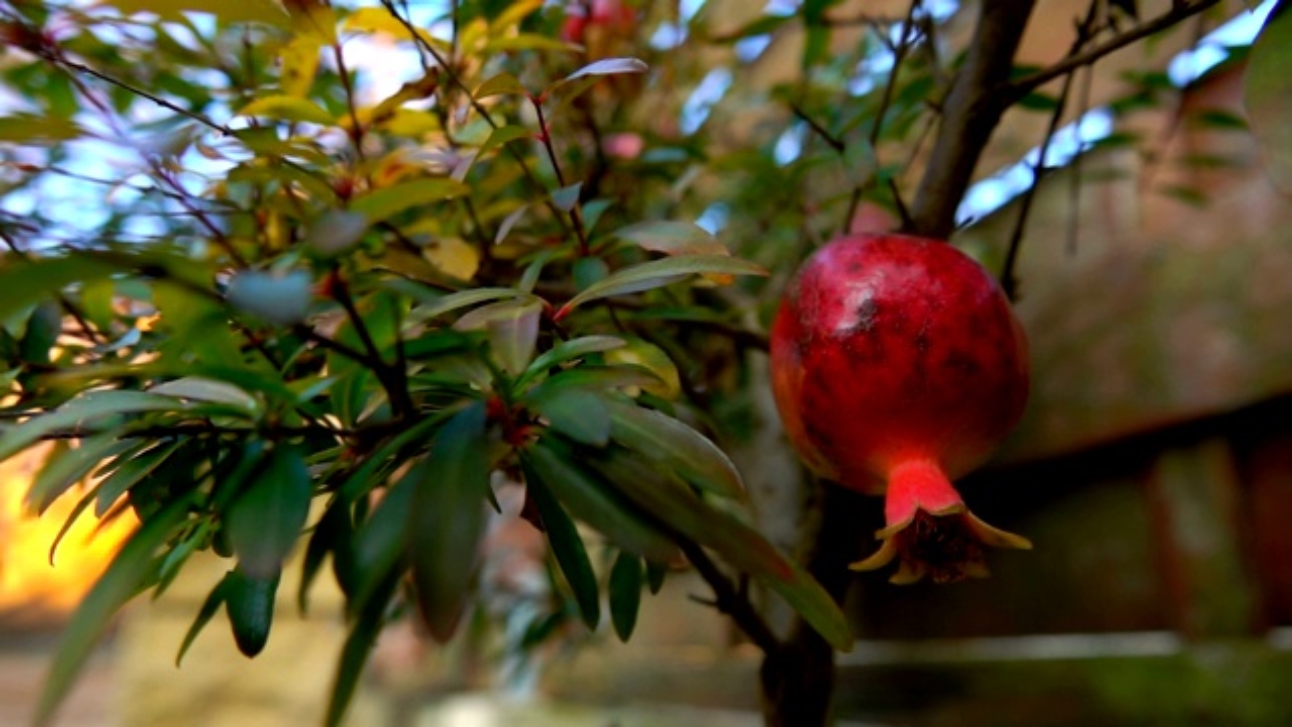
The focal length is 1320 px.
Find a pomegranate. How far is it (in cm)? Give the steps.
Location: (901, 388)
Edges: (865, 235), (949, 578)
Span in pixels = √((949 − 865)² + (578 − 235)²) = 353 px
Real span ≈ 8.6 cm
Depth = focal length × real span / span in pixels = 1320 × 8.6 / 353 = 32.2 cm
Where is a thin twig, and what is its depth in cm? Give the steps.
Location: (140, 93)
Edges: (47, 55), (233, 132)
Span in pixels = √((233 − 47)² + (132 − 55)²) = 201 px
Real span ≈ 5.0 cm
Depth = focal length × real span / span in pixels = 1320 × 5.0 / 201 = 32.8 cm
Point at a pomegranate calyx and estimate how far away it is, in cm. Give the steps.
Location: (931, 530)
Edges: (885, 505), (1030, 548)
Span in pixels = √((1030 − 885)² + (548 − 505)²) = 151 px
Real span ≈ 3.6 cm
Depth = focal length × real span / span in pixels = 1320 × 3.6 / 151 = 31.5 cm
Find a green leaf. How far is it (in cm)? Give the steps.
Location: (723, 538)
Edges: (588, 451), (850, 631)
Span in pixels = √((850 − 588)² + (631 − 451)²) = 318 px
Real span ≈ 6.0 cm
Depth = focal length × real span / span in pixels = 1320 × 6.0 / 318 = 24.9 cm
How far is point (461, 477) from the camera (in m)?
0.240
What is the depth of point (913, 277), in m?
0.323
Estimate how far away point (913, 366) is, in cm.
31.4
